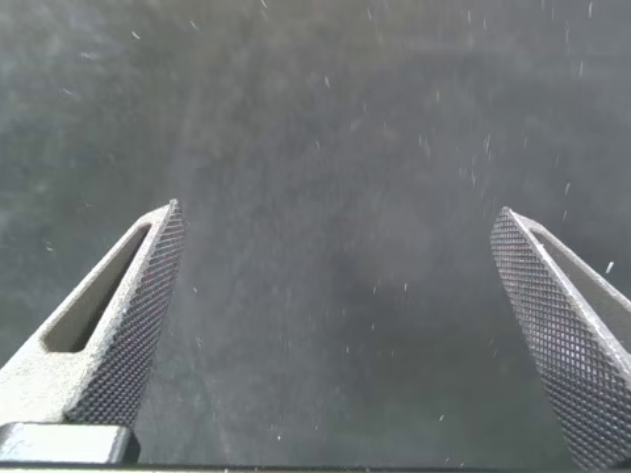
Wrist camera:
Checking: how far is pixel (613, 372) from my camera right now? 8.1 centimetres
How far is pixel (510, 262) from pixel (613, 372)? 4.7 centimetres
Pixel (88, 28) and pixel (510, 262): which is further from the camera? Pixel (88, 28)
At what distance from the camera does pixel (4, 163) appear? 24.4 centimetres
